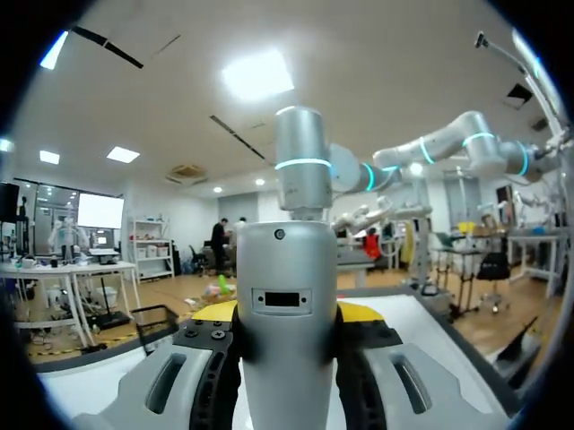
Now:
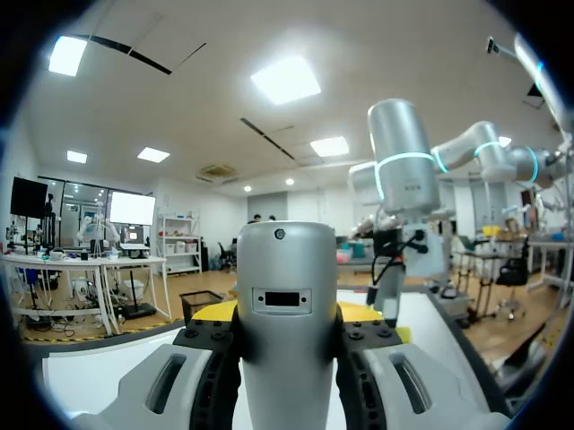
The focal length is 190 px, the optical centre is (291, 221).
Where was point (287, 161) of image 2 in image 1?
[257, 161]
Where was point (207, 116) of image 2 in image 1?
[177, 114]
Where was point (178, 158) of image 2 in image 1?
[147, 158]
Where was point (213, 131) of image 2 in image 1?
[183, 129]
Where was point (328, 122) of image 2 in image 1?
hidden
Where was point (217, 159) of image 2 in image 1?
[187, 159]
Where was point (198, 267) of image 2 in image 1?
[171, 271]
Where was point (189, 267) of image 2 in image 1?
[162, 272]
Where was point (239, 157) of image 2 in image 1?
[209, 156]
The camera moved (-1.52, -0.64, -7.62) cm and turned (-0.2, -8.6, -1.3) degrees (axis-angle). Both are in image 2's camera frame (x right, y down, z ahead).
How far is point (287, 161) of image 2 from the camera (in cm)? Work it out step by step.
In image 1: (257, 161)
Lens distortion: small
With the camera's turn undone = (257, 161) rotated by (0.2, 8.6, 1.3) degrees = (287, 161)
Shift in x = 287 - 287 = 0 px, too small to triangulate
Estimated depth ≈ 395.9 cm
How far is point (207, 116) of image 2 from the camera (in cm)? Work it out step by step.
In image 1: (177, 114)
Lens distortion: too large to triangulate
Estimated depth ≈ 218.4 cm
